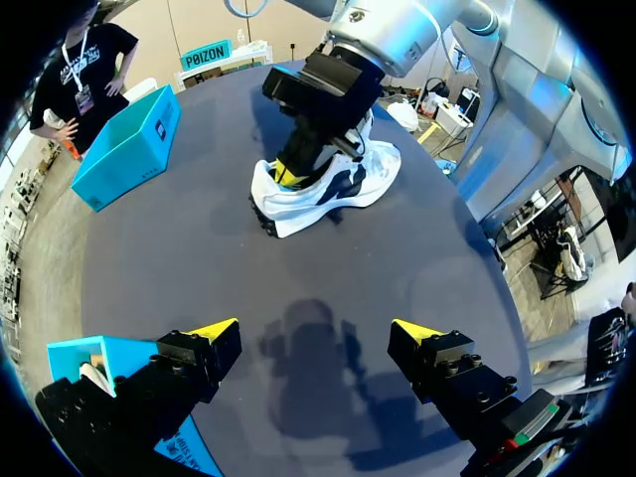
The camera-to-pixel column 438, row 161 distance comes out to 1026 mm.
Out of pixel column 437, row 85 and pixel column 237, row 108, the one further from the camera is pixel column 437, row 85.
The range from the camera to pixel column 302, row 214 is 317 mm.
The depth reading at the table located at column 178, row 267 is 308 mm.
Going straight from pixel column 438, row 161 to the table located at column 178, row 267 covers 1315 mm.
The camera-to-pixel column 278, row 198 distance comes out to 269 mm.
